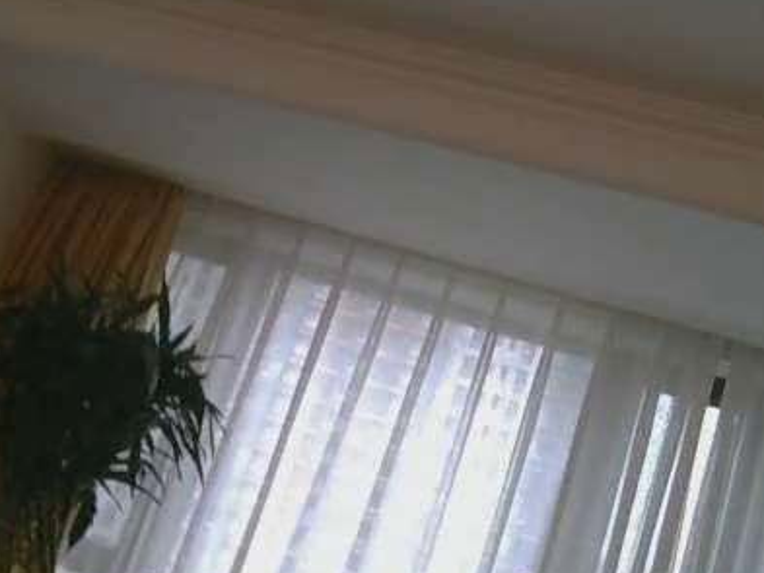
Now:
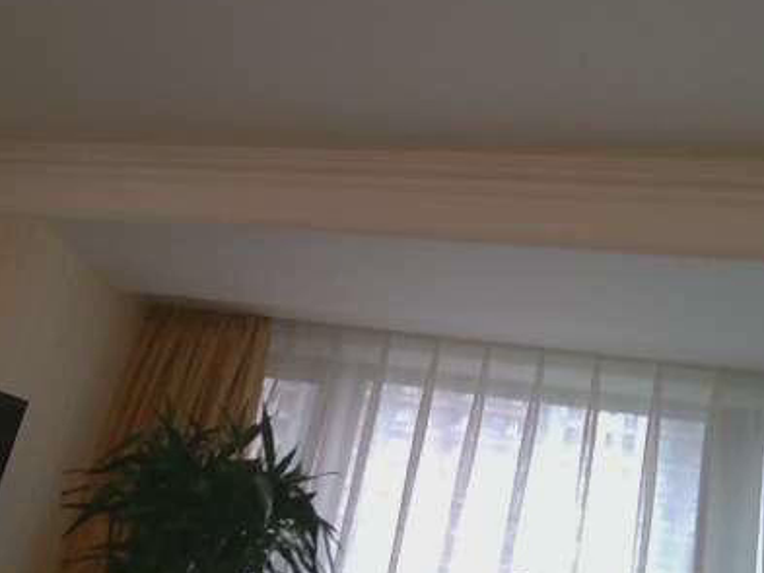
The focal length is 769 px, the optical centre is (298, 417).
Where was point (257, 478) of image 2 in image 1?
[147, 351]
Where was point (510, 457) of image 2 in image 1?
[406, 367]
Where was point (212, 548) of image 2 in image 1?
[91, 416]
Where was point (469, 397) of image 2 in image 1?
[376, 302]
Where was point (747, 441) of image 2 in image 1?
[628, 385]
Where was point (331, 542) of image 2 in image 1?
[216, 427]
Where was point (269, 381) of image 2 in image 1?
[174, 255]
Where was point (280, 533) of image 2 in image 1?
[164, 410]
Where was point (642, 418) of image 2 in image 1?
[537, 348]
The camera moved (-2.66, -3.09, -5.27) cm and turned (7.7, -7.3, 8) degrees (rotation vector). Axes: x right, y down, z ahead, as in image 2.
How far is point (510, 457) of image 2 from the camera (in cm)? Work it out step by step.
Match in image 1: (406, 367)
Lens distortion: small
Corrected for the turn = (406, 367) rotated by (-7.7, 7.3, -8) degrees = (507, 448)
Disparity in y = 448 - 457 = -9 px, too small to triangulate
Depth by eye ≈ 263.0 cm
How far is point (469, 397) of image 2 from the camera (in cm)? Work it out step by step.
Match in image 1: (376, 302)
Lens distortion: small
Corrected for the turn = (376, 302) rotated by (-7.7, 7.3, -8) degrees = (465, 388)
Disparity in y = 388 - 397 = -9 px, too small to triangulate
Depth by eye ≈ 274.5 cm
